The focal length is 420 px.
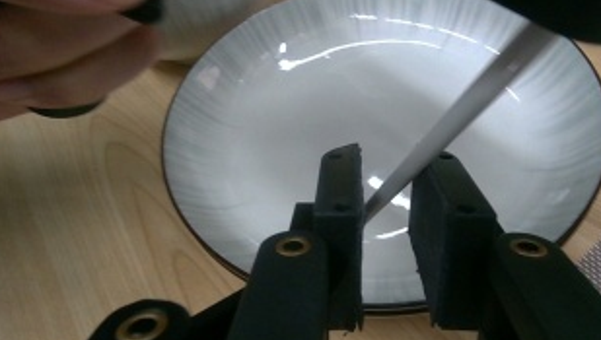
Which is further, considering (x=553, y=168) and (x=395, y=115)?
(x=395, y=115)

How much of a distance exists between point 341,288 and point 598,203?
0.477 feet

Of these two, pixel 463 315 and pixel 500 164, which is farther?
pixel 500 164

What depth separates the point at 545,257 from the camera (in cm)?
6.4

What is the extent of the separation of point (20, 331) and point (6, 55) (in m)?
0.14

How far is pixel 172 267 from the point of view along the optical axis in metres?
0.19

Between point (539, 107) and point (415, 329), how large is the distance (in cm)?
10.9

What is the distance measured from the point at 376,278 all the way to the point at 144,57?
0.349ft

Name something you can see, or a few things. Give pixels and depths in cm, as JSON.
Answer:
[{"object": "white plate", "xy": [253, 96], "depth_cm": 21.9}]

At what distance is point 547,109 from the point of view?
0.563 feet

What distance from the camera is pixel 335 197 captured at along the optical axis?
0.08 m

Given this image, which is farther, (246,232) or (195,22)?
(195,22)

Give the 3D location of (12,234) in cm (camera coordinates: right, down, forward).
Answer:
(-13.8, 3.1, 21.8)

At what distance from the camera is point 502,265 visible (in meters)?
0.06

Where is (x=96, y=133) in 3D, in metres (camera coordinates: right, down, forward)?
(-0.115, -0.021, 0.252)

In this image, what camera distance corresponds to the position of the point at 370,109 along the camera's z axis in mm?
207

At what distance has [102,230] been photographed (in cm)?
20.8

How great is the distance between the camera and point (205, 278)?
0.18 m
